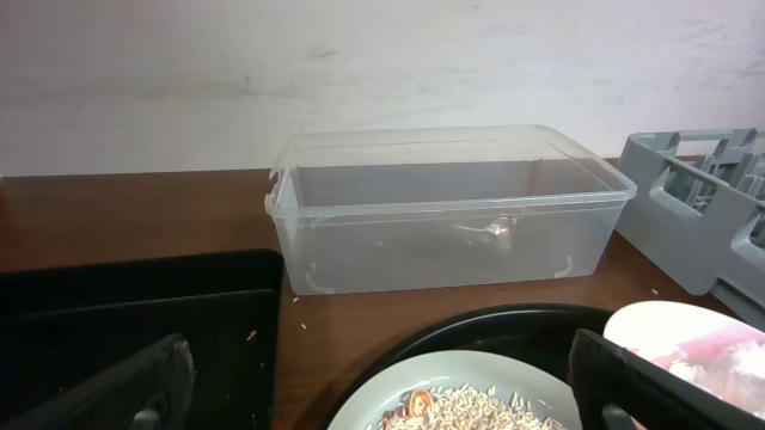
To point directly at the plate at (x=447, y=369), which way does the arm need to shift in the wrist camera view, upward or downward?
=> down
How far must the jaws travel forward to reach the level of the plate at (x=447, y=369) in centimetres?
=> approx. 12.7 cm
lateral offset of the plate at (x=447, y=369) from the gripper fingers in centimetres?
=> right: 4.6 cm
